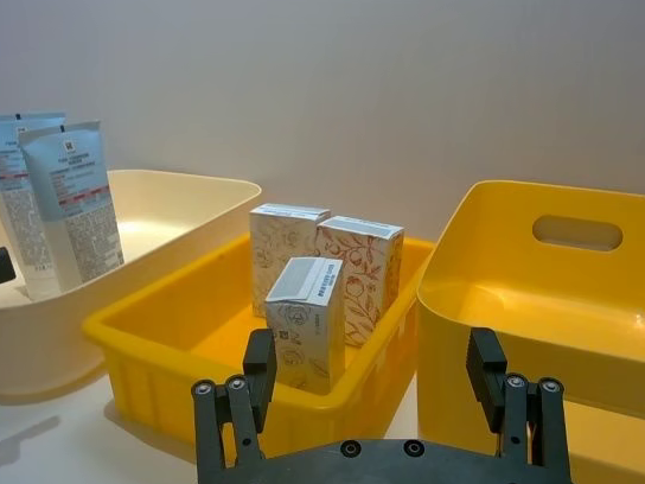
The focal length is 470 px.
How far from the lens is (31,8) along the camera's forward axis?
2.134 ft

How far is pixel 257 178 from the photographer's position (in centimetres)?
58.7

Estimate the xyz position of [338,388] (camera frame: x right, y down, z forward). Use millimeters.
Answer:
(8, 75, 236)

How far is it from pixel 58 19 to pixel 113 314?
52.2 centimetres

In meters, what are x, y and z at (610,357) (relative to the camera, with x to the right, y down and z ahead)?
(0.117, 0.047, 0.182)

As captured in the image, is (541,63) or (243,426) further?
(541,63)

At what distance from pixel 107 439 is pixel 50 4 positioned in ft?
1.953

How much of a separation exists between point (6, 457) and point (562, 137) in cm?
49.4

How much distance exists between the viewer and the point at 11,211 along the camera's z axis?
43.0 centimetres

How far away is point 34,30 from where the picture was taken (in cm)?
66.1

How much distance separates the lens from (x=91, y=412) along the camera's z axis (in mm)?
324

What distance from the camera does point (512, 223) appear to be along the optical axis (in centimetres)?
46.3

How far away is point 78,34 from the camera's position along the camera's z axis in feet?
2.068

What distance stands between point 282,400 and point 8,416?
0.216 m

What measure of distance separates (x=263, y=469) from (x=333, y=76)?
17.84 inches

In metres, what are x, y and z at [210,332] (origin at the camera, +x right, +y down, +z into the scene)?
(-0.096, 0.078, 0.405)

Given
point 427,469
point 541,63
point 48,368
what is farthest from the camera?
point 541,63

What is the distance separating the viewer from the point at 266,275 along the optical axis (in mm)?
416

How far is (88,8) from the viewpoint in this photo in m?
0.608

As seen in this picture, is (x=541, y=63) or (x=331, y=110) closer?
(x=541, y=63)

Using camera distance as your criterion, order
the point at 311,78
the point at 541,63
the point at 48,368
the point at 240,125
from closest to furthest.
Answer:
the point at 48,368 < the point at 541,63 < the point at 311,78 < the point at 240,125

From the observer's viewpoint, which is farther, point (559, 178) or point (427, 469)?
point (559, 178)

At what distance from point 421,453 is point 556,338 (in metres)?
0.354
